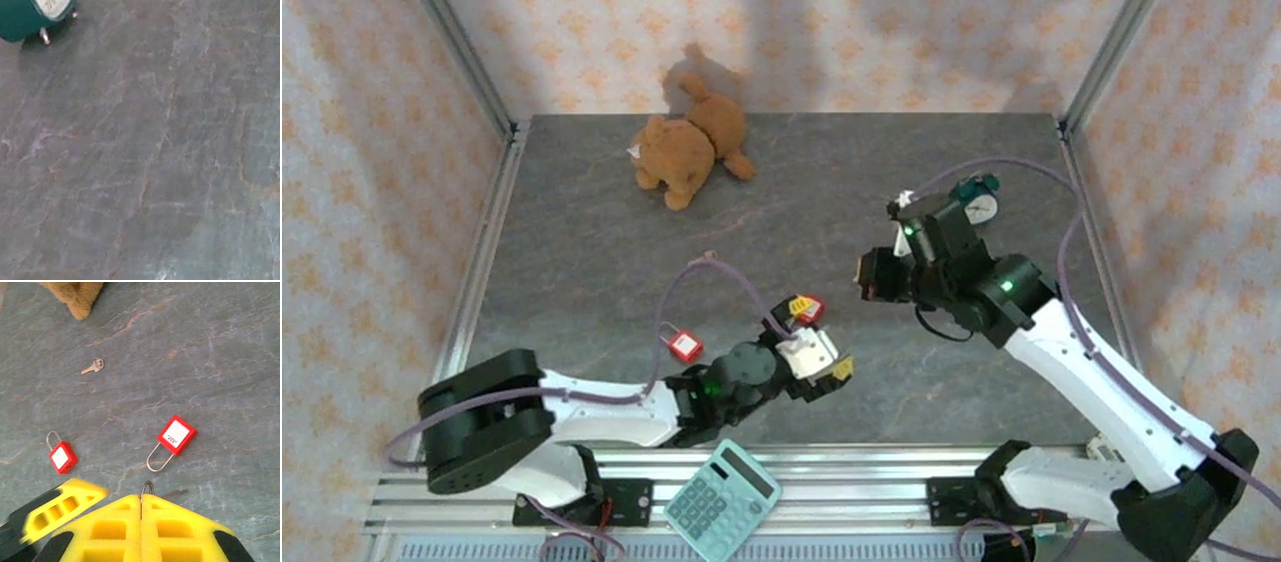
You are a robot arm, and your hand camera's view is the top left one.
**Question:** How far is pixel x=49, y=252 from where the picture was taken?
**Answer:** Approx. 29.7 centimeters

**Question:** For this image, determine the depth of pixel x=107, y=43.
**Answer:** Approx. 44.1 centimeters

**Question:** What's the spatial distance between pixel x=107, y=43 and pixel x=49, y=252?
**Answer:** Approx. 20.3 centimeters

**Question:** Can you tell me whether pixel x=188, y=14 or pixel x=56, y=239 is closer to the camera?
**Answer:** Pixel x=56, y=239

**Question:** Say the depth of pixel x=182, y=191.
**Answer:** Approx. 30.6 centimeters

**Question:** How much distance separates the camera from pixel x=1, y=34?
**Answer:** Approx. 45.9 centimeters

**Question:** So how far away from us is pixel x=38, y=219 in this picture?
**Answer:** Approx. 31.8 centimeters

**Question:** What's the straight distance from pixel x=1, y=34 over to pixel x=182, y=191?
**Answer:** Approx. 24.3 centimeters

